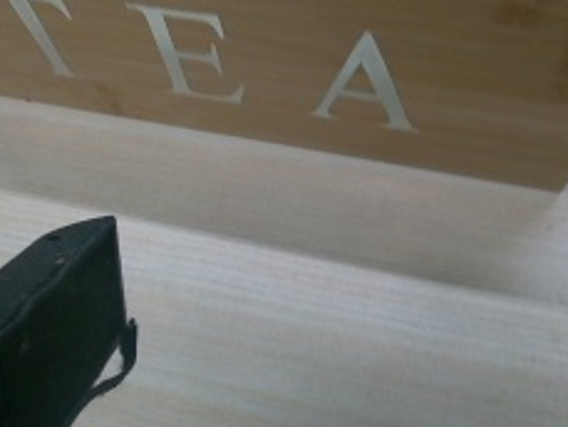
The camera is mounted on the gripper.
Q: Hey, which is nearer the camera, the point at (415, 73) or the point at (85, 117)?
A: point at (415, 73)
Q: What's the distance to the point at (229, 314) from the camera position? In millimeters, please. Leave out the unit.
A: 159
Q: camera to the word TEA at (189, 53) distance pls
In millimeters, please. Leave out the unit.
A: 158
